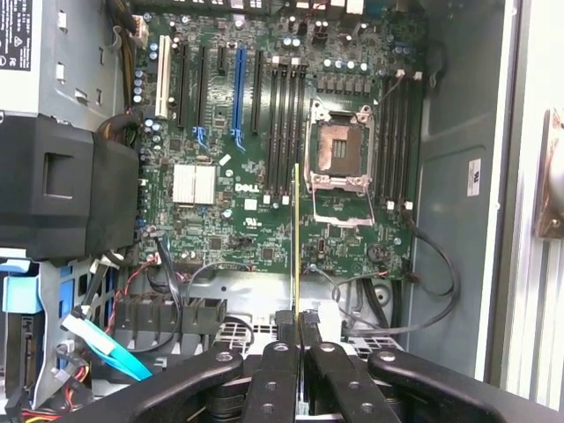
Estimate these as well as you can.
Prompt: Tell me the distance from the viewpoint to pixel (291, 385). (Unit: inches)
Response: Close to 3.3 inches.

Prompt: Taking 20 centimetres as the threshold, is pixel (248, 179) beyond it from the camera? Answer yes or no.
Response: yes

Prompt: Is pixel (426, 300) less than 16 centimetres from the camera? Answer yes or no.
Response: no

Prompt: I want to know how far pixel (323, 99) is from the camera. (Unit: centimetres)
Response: Somewhere near 39.0 centimetres.

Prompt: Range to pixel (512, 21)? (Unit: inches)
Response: I'd estimate 9.6 inches.

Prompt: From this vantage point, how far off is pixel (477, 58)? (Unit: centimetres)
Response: I'd say 29.8 centimetres.

